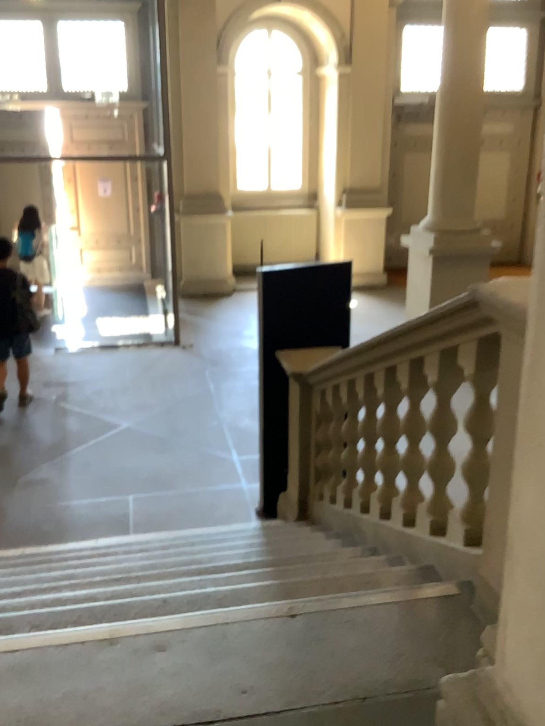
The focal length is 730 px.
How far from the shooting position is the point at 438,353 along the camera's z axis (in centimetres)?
271

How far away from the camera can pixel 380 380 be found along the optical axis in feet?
11.0

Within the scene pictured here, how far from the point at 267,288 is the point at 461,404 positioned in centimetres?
248

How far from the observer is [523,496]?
4.84 feet

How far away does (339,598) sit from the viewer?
2.38 metres

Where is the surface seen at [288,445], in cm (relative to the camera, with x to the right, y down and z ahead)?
(10, 55, 489)

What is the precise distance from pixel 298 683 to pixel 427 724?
35 centimetres

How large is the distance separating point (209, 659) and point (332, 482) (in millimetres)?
2266

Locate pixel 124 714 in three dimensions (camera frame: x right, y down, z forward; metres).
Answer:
(-0.38, 0.90, 1.91)

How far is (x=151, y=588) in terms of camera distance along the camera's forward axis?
285 cm

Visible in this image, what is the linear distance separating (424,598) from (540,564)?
99 centimetres

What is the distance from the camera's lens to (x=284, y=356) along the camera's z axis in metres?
4.64

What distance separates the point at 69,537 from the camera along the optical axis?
4.52 m

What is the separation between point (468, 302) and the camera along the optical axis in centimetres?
230

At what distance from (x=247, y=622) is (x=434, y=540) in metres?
0.92

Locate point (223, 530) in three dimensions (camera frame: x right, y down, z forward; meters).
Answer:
(-0.27, 0.91, 4.02)

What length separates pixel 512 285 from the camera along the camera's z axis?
1.95 meters
